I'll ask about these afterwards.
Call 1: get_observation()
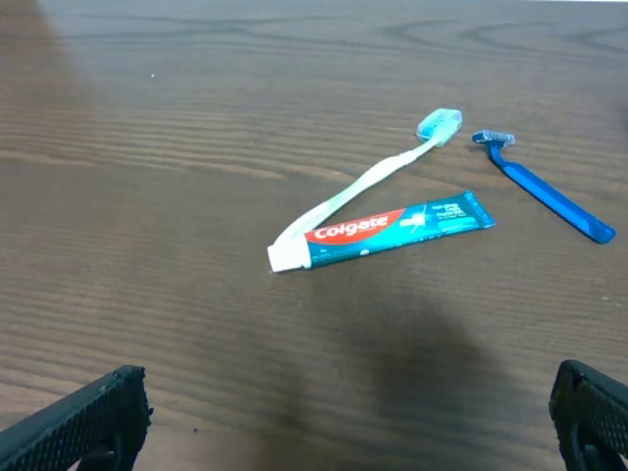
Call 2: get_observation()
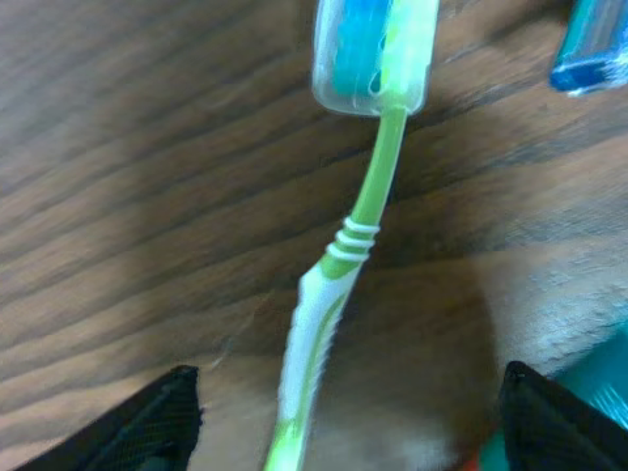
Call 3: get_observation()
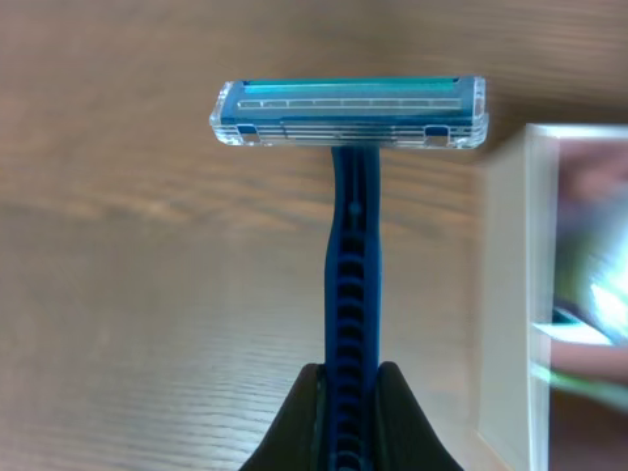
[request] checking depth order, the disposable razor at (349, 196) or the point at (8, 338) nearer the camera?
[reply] the disposable razor at (349, 196)
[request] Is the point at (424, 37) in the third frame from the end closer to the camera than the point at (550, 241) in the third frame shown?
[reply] no
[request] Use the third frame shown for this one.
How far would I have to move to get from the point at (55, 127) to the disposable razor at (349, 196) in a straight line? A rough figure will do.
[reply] 313 mm
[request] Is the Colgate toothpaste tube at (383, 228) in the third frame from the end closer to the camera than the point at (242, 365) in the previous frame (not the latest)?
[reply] no
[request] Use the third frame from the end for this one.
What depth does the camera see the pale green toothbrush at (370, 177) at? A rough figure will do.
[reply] 307 mm
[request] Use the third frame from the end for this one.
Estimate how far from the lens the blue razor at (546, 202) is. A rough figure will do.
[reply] 279 mm
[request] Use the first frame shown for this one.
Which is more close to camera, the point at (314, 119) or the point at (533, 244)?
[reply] the point at (533, 244)
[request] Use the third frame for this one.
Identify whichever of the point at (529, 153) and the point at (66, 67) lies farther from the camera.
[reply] the point at (66, 67)
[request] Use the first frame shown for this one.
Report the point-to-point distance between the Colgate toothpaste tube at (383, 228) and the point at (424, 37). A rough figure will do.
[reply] 296 mm
